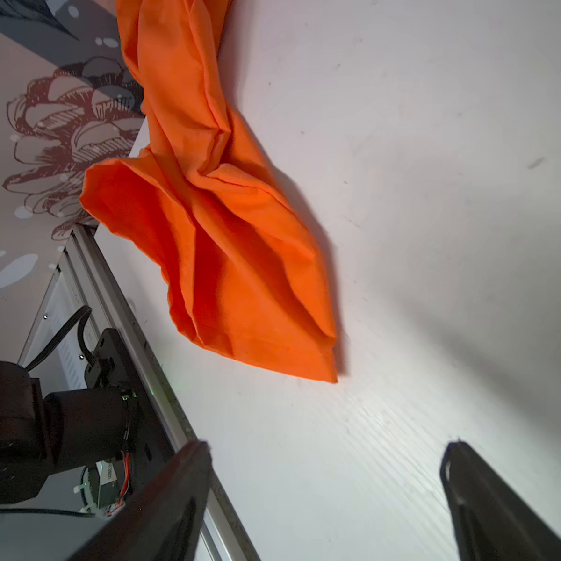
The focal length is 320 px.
The distance from the fingertips to the cloth at (193,199) is 0.214 m.
